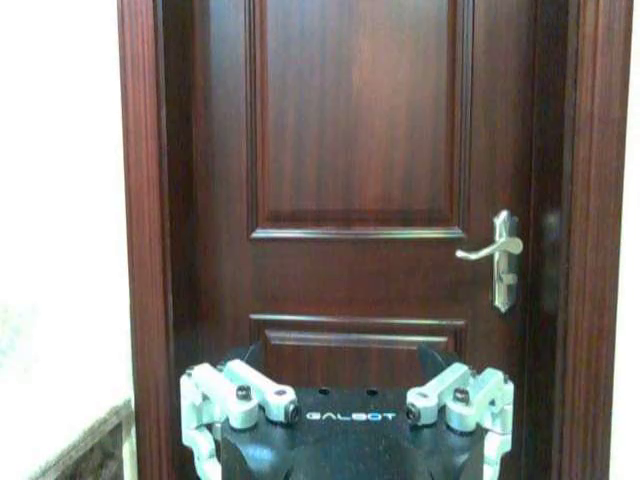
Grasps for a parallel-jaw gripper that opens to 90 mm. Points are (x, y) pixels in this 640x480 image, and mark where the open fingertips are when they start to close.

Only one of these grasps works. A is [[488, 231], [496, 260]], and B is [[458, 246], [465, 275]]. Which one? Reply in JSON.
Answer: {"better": "A", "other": "off_balance"}

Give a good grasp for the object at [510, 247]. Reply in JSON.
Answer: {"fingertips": [[483, 236], [484, 259]]}

